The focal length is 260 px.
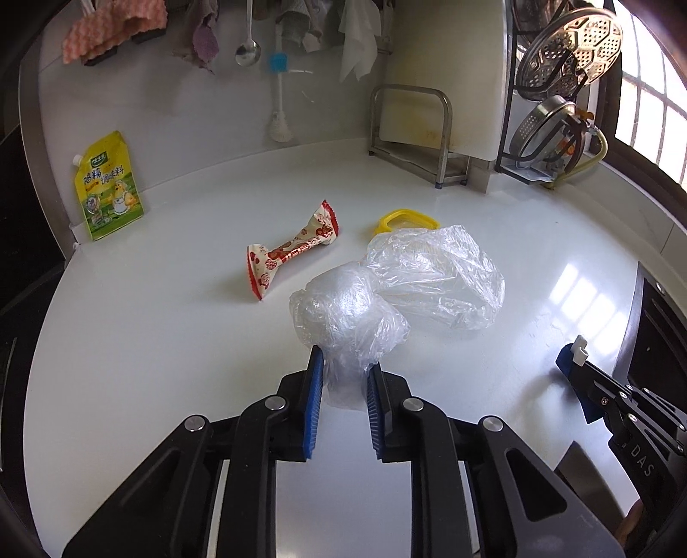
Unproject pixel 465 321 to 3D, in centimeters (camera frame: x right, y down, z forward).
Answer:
(7.5, 2.1, 14.9)

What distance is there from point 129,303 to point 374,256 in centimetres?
25.6

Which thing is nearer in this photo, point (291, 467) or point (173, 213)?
point (291, 467)

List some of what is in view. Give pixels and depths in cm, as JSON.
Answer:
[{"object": "white counter", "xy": [150, 344], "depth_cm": 17.9}, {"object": "yellow lid", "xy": [405, 217], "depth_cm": 29.5}]

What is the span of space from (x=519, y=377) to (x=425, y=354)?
0.263 feet

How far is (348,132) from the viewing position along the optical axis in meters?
0.492

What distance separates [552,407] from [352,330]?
172 mm

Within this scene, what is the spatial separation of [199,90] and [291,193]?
26.7 centimetres

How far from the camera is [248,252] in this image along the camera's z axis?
20.6 centimetres

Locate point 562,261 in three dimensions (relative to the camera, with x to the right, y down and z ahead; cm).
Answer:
(29.9, -3.6, 26.7)

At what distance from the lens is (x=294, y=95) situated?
390mm

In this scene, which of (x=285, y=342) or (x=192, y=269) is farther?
(x=192, y=269)

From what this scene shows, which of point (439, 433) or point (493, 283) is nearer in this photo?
point (439, 433)

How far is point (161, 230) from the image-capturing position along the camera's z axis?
31.6 centimetres

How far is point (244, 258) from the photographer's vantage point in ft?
0.856

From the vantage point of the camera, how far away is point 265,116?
1.301ft

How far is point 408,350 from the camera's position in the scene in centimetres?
18.3

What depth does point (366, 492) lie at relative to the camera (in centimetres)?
11.3
